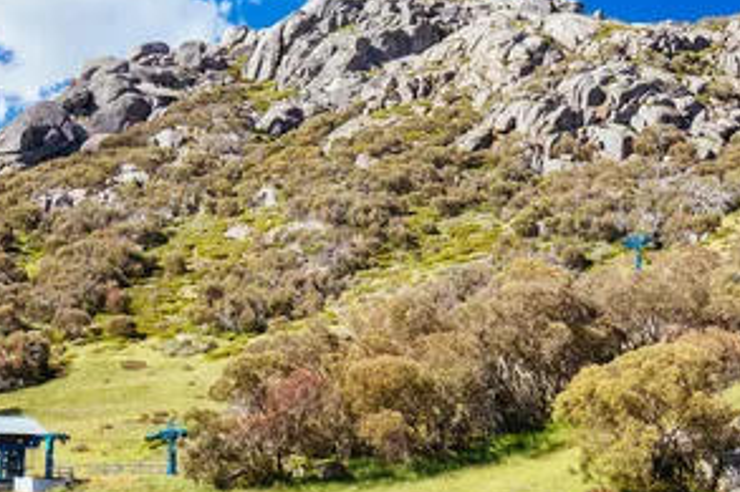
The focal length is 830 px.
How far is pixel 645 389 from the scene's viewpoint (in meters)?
47.2

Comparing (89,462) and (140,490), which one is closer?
(140,490)

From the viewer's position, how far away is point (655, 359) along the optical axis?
48.2 m

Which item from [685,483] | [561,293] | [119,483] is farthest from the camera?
[561,293]

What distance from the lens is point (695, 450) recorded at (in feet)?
155

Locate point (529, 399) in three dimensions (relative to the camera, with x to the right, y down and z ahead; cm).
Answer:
(1277, 1240, 6568)

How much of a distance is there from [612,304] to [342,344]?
2443 cm

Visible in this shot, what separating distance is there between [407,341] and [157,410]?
25.5 metres

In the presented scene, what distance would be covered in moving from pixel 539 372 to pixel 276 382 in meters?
22.0

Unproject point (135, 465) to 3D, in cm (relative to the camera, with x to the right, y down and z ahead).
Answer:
(-1646, 1561, 5981)

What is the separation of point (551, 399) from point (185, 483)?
95.8 feet

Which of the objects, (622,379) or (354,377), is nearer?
(622,379)

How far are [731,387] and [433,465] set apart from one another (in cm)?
2372

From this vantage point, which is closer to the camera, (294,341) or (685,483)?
(685,483)

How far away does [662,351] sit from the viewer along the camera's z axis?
4931 cm

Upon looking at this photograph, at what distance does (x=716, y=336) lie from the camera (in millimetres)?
58175

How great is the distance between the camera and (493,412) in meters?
64.2

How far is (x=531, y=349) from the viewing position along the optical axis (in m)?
65.7

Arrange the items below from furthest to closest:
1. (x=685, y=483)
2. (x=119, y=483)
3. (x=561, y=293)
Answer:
(x=561, y=293)
(x=119, y=483)
(x=685, y=483)

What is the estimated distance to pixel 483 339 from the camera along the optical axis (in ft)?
217

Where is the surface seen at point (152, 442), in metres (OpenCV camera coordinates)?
(-17.18, 15.82, 67.49)

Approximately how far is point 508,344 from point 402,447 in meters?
13.9

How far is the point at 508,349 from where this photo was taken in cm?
6548
